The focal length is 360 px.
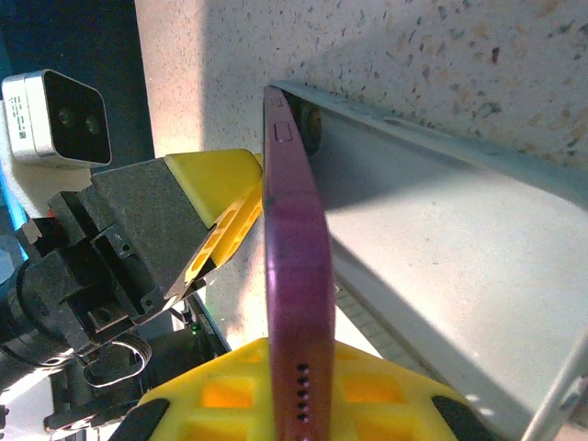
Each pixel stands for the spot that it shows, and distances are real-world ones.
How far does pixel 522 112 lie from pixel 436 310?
0.190 ft

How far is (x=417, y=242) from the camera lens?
0.11 meters

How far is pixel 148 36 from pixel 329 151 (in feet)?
1.41

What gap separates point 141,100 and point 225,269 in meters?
0.44

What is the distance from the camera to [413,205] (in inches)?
4.19

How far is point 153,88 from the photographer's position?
1.567 feet

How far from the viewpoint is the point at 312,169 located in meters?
0.15

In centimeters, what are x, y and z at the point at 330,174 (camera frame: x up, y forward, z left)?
(2.0, 14.2, -1.4)

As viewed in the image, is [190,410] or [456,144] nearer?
[190,410]

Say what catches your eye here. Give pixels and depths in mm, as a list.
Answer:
- grey phone case (432, 265): 105 mm

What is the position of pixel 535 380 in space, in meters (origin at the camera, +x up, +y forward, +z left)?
(-0.037, 0.084, -0.057)

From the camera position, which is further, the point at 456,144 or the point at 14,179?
the point at 14,179

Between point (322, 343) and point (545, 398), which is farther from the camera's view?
point (545, 398)

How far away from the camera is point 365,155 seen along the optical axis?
4.78 inches

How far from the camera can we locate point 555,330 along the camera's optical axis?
0.08m

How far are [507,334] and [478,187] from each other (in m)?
0.04

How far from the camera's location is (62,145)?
167 millimetres

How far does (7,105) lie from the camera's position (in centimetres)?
16.1
